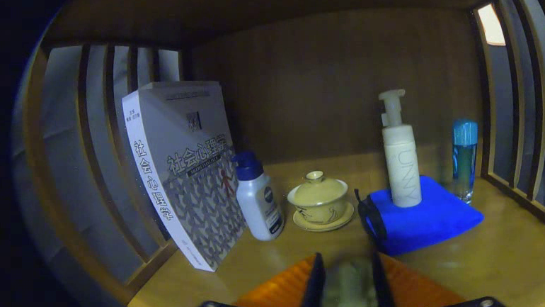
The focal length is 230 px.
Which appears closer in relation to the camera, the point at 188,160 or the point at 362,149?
the point at 188,160

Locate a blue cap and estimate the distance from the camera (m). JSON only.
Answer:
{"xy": [466, 133], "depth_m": 0.205}

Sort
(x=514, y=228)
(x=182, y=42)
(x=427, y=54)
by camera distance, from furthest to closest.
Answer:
(x=182, y=42)
(x=427, y=54)
(x=514, y=228)

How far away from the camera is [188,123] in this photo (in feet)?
0.86

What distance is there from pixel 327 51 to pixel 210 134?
0.22 metres

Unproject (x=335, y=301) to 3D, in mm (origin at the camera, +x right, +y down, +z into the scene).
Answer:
(45, 155, 165)

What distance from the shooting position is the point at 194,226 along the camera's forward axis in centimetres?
24.3

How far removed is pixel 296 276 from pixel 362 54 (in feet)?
1.12

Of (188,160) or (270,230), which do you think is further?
(270,230)

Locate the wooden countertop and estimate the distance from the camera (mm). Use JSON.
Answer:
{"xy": [509, 255], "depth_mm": 116}

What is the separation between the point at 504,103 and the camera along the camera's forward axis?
20.3 centimetres

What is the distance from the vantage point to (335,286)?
0.19 m

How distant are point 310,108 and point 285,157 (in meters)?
0.10

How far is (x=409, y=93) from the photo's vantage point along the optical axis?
0.30 m

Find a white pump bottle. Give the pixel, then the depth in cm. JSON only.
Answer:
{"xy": [400, 157], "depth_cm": 25.5}

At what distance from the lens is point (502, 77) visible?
0.630 ft

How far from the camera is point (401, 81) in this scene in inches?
11.78

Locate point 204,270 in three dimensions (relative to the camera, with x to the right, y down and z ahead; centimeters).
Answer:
(-9.9, 16.4, 25.3)

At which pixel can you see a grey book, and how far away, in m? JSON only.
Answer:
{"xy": [187, 166], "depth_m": 0.252}

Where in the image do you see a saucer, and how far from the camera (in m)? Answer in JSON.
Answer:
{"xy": [328, 227], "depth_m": 0.273}

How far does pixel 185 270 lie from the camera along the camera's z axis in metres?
0.26

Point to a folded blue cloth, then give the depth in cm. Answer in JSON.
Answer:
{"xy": [427, 218], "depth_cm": 21.3}

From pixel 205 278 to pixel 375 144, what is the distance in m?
0.33
